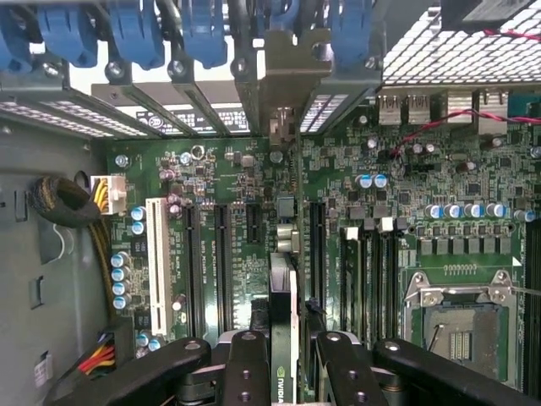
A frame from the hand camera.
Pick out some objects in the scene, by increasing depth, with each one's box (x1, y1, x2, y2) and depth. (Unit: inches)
1. blue plastic clip: [37, 4, 98, 68]; 3.6 in
2. blue plastic clip: [108, 0, 165, 70]; 3.6 in
3. blue plastic clip: [327, 0, 372, 69]; 3.6 in
4. blue plastic clip: [181, 0, 227, 69]; 3.7 in
5. blue plastic clip: [270, 0, 300, 30]; 3.8 in
6. white expansion slot: [145, 198, 173, 337]; 8.1 in
7. blue silver capacitor: [372, 174, 388, 189]; 8.2 in
8. blue silver capacitor: [356, 174, 373, 189]; 8.2 in
9. blue silver capacitor: [130, 206, 146, 222]; 8.3 in
10. blue silver capacitor: [131, 222, 145, 235]; 8.3 in
11. blue silver capacitor: [110, 251, 130, 268]; 8.3 in
12. blue silver capacitor: [111, 266, 131, 282]; 8.3 in
13. blue silver capacitor: [112, 294, 131, 310]; 8.3 in
14. green motherboard: [108, 124, 541, 388]; 8.4 in
15. black memory slot: [309, 202, 326, 309]; 8.4 in
16. black memory slot: [385, 232, 400, 337]; 8.4 in
17. black memory slot: [214, 205, 233, 334]; 8.6 in
18. black memory slot: [183, 206, 205, 337]; 8.6 in

